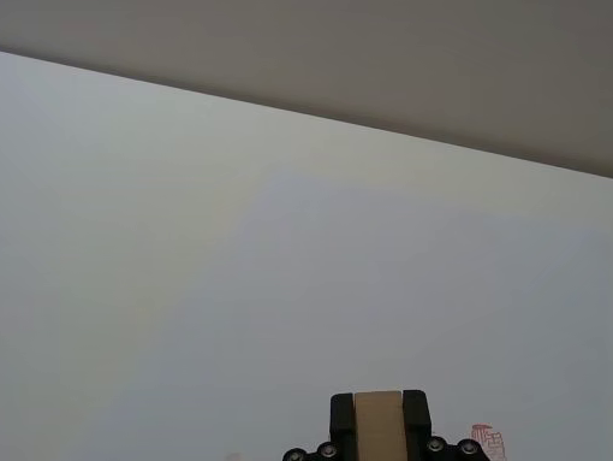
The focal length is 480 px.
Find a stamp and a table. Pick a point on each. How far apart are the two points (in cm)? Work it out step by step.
Stamp: pixel (379, 456), depth ~ 14.7 cm
Table: pixel (67, 167), depth ~ 27.8 cm
Offset across the image ~ 21.9 cm
Depth offset = 27.8 - 14.7 = 13.1 cm
Total distance = sqrt(offset across the image**2 + depth offset**2) = sqrt(21.9**2 + 13.1**2) = 25.5 cm
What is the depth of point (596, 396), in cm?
18.3
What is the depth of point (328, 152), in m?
0.27
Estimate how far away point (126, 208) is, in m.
0.26
